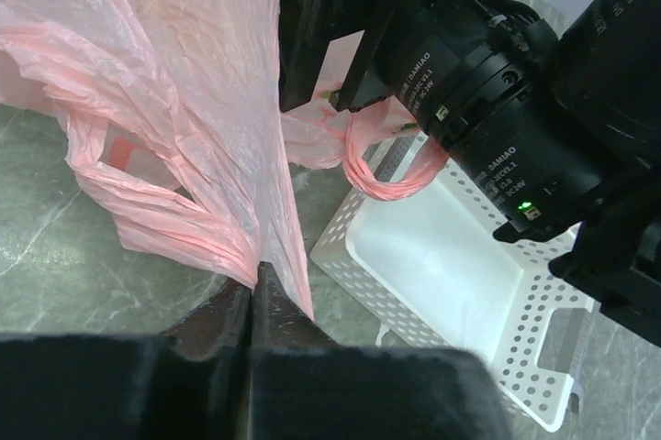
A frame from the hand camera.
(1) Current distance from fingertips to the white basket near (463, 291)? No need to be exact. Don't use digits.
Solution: sixteen inches
